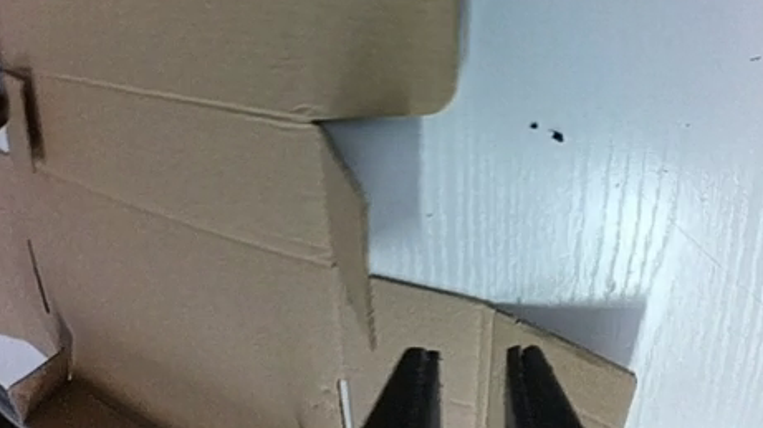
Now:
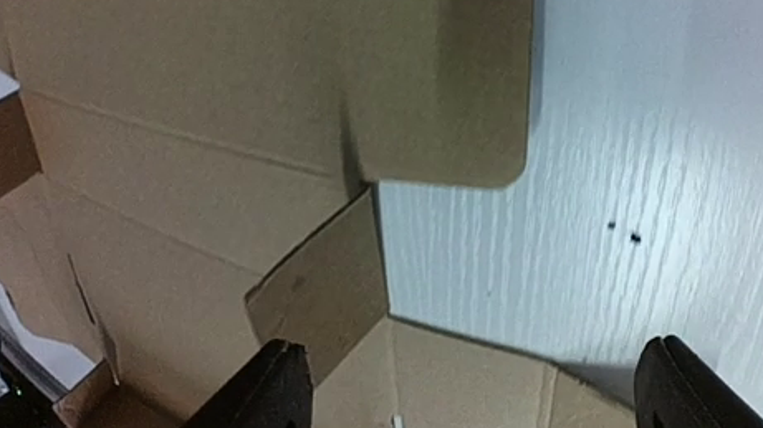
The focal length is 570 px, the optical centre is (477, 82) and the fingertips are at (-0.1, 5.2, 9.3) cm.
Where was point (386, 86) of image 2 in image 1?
[341, 30]
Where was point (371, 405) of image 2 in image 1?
[316, 369]
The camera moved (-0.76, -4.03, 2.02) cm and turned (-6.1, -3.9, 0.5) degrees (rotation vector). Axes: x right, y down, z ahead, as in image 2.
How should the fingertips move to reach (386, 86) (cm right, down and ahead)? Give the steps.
Same point in image 1: (341, 30)
Lens distortion: small
Without the rotation = (341, 30) rotated by (6.1, 3.9, -0.5) degrees = (379, -30)
Shift in y = -30 - 86 = -116 px
Pixels from centre = -30 - 82 = -112 px
Depth = (focal length · move down - pixels from centre · move ahead) / shift = (570 · (-4.03) - (-112) · 2.02) / (-116) = (-2297.1 - (-226.24)) / (-116) = -2070.86 / (-116) = 17.9 cm
Right of the camera = (x - centre x) · depth / focal length = (386 - 477) · 17.9 / 570 = -2.9 cm
Down from the camera = (y - centre y) · depth / focal length = (86 - 82) · 17.9 / 570 = 0.1 cm
From the fingertips = (right, down, depth) - fingertips = (-2.9, 0.1, 17.9) - (-0.1, 5.2, 9.3) = (-2.8, -5.1, 8.6) cm
Between the fingers? no
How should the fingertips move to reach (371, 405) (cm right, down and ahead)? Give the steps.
Same point in image 1: (316, 369)
Lens distortion: too large to triangulate
Estimated depth ≈ 22.2 cm
Right of the camera ≈ -4.7 cm
Down from the camera ≈ 14.4 cm
From the fingertips = (right, down, depth) - fingertips = (-4.7, 14.4, 22.2) - (-0.1, 5.2, 9.3) = (-4.6, 9.2, 12.9) cm
Between the fingers? no
